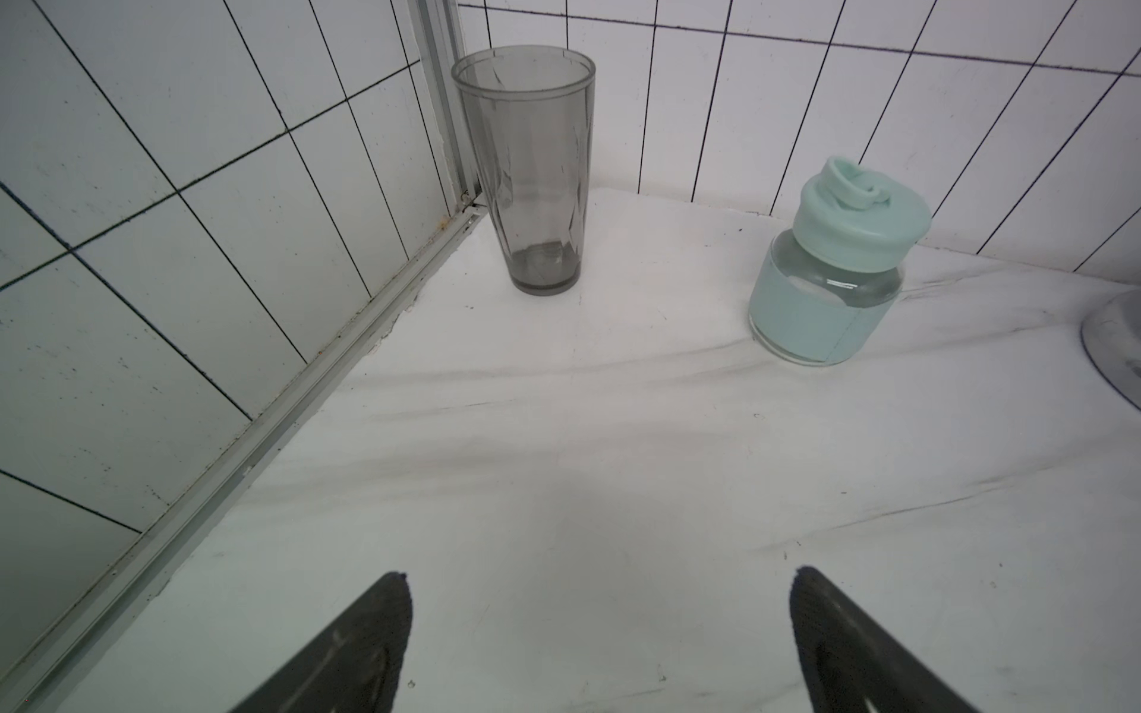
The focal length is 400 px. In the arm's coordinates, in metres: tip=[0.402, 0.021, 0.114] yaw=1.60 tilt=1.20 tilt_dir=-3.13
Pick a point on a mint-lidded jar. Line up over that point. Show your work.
Mint-lidded jar: pixel (834, 267)
Spot straight below the gripper: (578, 650)
Gap right in the image ≈ 0.140 m
Gap up in the image ≈ 0.157 m
Image right, in the arm's axes = (cos(yaw), sin(yaw)) = (cos(1.60), sin(1.60)) = (-0.029, 1.000)
Image up, in the arm's axes = (-sin(yaw), cos(yaw)) = (-1.000, -0.029)
Move = gap right · image right + gap up · image up = 0.140 · (-0.029, 1.000) + 0.157 · (-1.000, -0.029) = (-0.161, 0.135) m
New position = tip + move = (0.402, 0.021) + (-0.161, 0.135) = (0.241, 0.156) m
Distance to move = √((-0.161)² + 0.135²) = 0.210 m
Already lined up (within 0.02 m)? 0.210 ≥ 0.02, so no
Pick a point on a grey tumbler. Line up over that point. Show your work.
Grey tumbler: pixel (531, 172)
Spot straight below the gripper: (578, 650)
Gap right in the image ≈ -0.033 m
Gap up in the image ≈ 0.216 m
Image right, in the arm's axes = (cos(yaw), sin(yaw)) = (cos(1.60), sin(1.60)) = (-0.029, 1.000)
Image up, in the arm's axes = (-sin(yaw), cos(yaw)) = (-1.000, -0.029)
Move = gap right · image right + gap up · image up = -0.033 · (-0.029, 1.000) + 0.216 · (-1.000, -0.029) = (-0.215, -0.039) m
New position = tip + move = (0.402, 0.021) + (-0.215, -0.039) = (0.187, -0.018) m
Distance to move = √((-0.215)² + (-0.039)²) = 0.219 m
Already lined up (within 0.02 m)? 0.219 ≥ 0.02, so no
